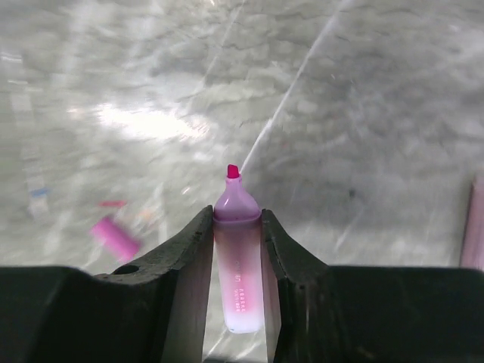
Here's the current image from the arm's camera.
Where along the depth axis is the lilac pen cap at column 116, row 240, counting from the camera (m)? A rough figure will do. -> The lilac pen cap at column 116, row 240 lies at roughly 0.19 m from the camera.
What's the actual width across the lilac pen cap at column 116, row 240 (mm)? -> The real width of the lilac pen cap at column 116, row 240 is roughly 14 mm.
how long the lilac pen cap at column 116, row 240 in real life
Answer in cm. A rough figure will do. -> Measured along its longest side, the lilac pen cap at column 116, row 240 is about 3 cm.
